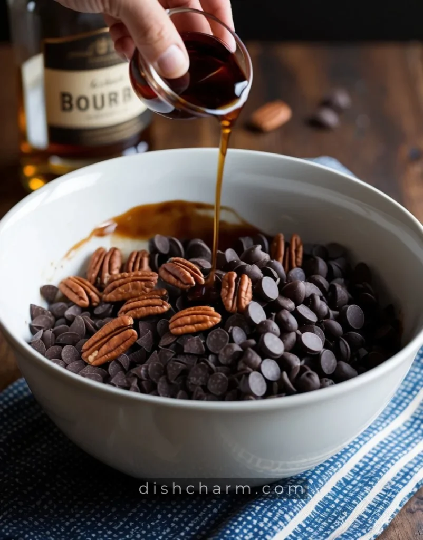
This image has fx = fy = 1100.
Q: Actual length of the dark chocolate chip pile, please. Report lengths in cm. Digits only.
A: 17.7
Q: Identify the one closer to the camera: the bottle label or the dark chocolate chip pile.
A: dark chocolate chip pile
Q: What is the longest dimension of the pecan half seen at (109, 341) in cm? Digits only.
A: 2.9
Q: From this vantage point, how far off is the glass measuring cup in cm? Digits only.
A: 53.5
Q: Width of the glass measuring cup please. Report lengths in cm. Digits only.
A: 6.0
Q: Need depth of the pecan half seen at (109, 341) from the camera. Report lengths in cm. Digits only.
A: 53.2
